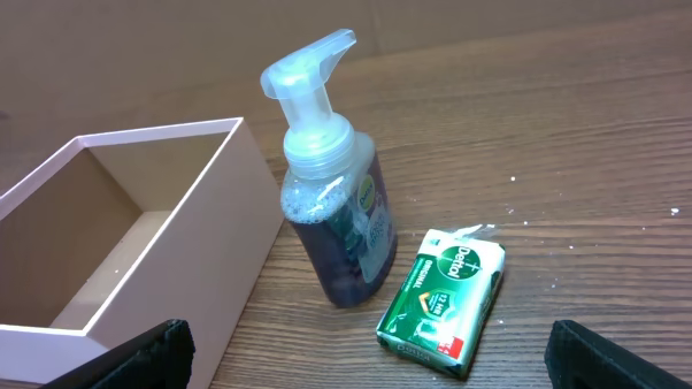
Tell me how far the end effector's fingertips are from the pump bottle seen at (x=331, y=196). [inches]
~5.0 in

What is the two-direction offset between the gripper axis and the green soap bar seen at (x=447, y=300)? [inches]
2.0 in right and 3.0 in down

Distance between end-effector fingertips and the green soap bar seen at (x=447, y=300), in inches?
~5.6 in

